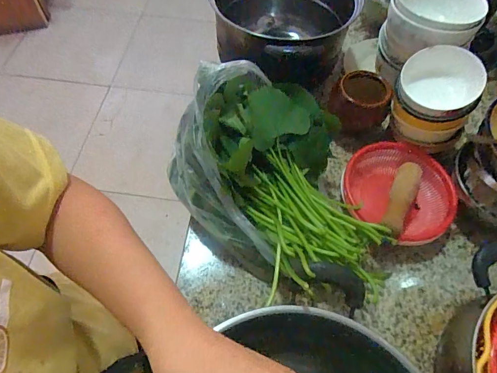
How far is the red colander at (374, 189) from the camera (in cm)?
57.3
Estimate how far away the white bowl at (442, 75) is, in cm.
54.0
